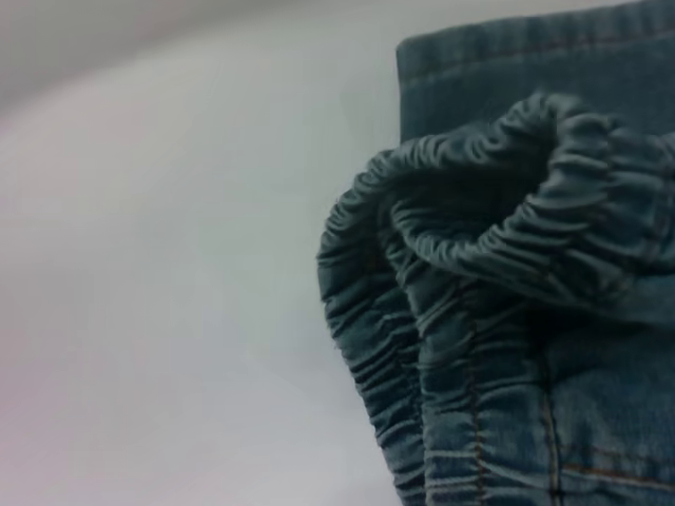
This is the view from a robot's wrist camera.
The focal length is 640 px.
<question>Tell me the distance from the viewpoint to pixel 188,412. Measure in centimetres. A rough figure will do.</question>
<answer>I'd estimate 24 cm.</answer>
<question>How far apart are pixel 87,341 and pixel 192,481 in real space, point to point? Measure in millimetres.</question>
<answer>Approximately 65 mm.</answer>
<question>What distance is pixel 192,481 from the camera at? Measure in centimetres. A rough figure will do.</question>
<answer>The depth is 23 cm.</answer>
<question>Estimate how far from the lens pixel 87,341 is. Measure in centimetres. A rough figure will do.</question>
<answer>That's 24 cm.</answer>
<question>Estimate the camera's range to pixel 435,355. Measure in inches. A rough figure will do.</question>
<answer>Depth: 8 in.</answer>
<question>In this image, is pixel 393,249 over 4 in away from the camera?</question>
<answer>Yes</answer>
